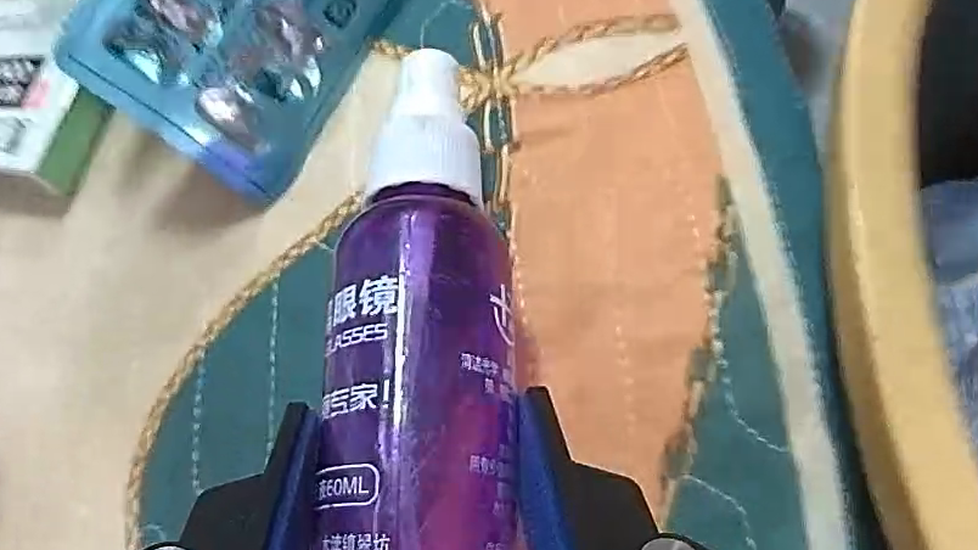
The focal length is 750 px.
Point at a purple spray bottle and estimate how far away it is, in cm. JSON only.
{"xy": [416, 422], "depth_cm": 10.2}
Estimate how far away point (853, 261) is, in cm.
10.5
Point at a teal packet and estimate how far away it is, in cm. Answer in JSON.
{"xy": [226, 27], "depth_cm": 16.9}
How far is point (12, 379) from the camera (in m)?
0.179
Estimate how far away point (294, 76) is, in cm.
17.9
